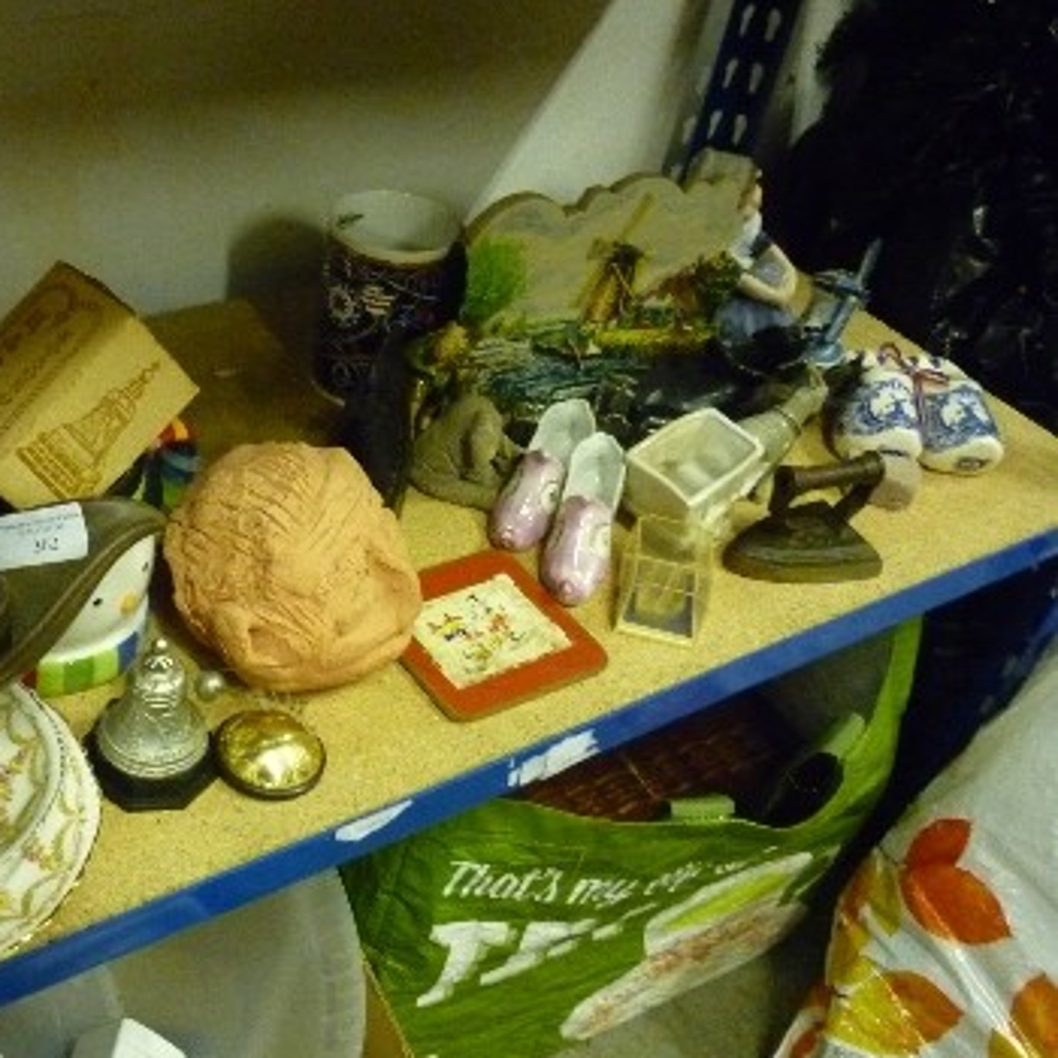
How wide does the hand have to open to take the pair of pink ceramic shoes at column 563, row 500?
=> 79 mm
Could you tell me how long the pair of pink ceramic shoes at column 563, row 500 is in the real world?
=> 128 mm
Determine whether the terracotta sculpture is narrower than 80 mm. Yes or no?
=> no
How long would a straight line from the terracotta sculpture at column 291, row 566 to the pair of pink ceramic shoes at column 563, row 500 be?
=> 241 mm
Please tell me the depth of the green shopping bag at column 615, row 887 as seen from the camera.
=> 1372 mm
